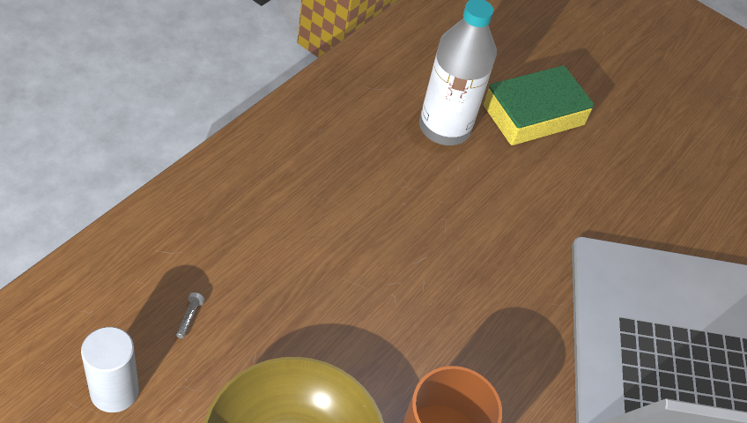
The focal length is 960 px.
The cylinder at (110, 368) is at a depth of 82 centimeters.
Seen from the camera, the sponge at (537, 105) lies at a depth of 114 centimeters.
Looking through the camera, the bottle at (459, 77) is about 105 centimeters away.
